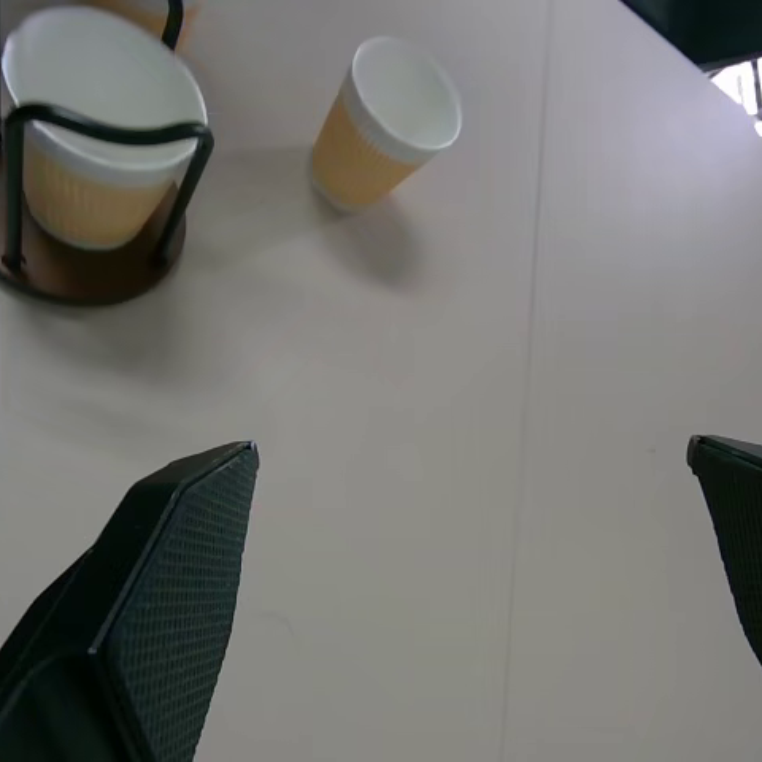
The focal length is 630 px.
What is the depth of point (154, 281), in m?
0.32
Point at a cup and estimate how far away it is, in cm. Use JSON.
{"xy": [394, 115], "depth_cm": 36.6}
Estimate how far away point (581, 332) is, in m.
0.52
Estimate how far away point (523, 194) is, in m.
0.53
